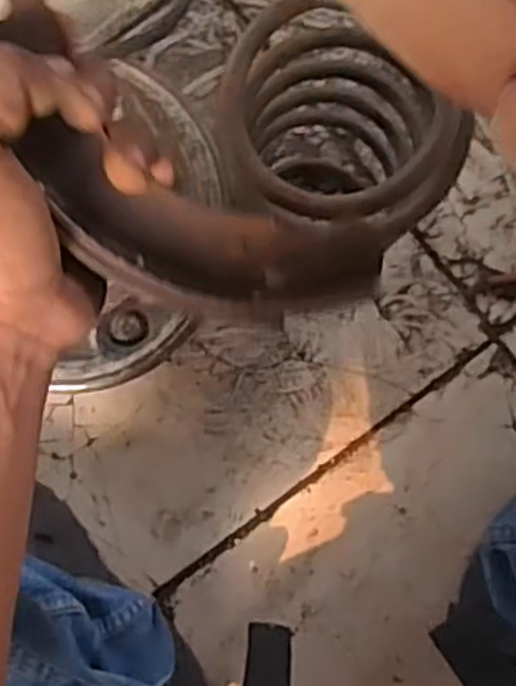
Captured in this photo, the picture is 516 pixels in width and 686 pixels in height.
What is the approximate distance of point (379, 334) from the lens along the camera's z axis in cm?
71.8

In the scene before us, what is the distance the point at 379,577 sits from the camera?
70.2 cm

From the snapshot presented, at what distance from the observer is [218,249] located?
0.322 m

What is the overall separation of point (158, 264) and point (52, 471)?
0.436 metres

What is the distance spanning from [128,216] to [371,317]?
0.436m

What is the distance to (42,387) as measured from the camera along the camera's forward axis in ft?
0.962

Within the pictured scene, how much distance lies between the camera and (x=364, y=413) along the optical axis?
71.2 cm

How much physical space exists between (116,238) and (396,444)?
45.5 centimetres

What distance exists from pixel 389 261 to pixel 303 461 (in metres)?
0.183

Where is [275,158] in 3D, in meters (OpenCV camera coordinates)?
(0.014, -0.158, 0.730)

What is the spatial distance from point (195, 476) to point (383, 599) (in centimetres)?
18.3

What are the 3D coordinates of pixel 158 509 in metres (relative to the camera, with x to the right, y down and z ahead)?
(-0.085, 0.140, 0.708)

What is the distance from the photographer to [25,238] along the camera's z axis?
0.857 ft

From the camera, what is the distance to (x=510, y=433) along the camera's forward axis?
71.5 centimetres

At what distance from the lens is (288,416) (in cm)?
71.3

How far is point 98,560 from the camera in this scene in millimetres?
695

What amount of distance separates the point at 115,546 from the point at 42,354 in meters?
0.451

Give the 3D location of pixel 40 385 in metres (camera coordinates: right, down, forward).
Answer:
(-0.076, 0.015, 0.292)
